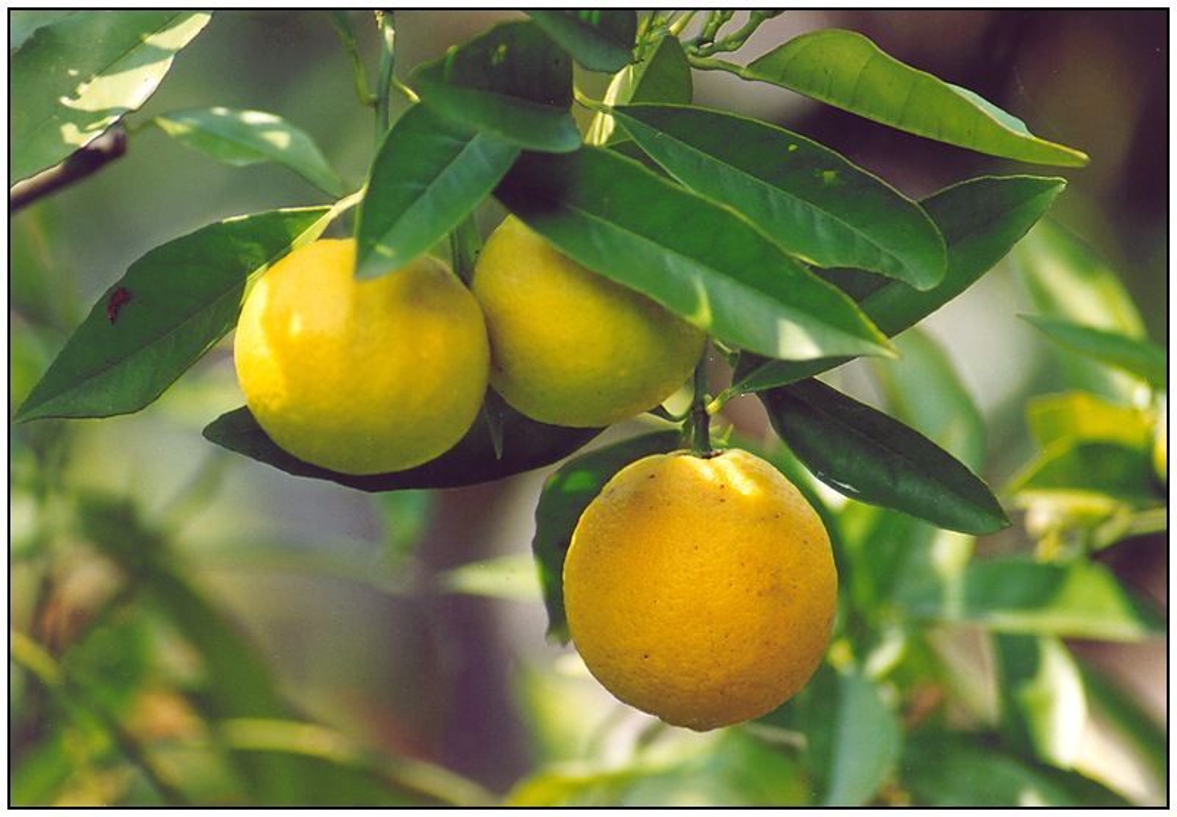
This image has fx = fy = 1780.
Operator: What width must the gripper clear to close on the twig seen at (69,170)?
Robot: 0.7 cm
Operator: Let me check the distance from the citrus fruit on tree seen at (699,588) to the cluster of oranges seen at (561,358).
Robot: 7.0 cm
Operator: distance the green leaf seen at (431,474) and the twig seen at (69,170)
Robot: 14.7 cm
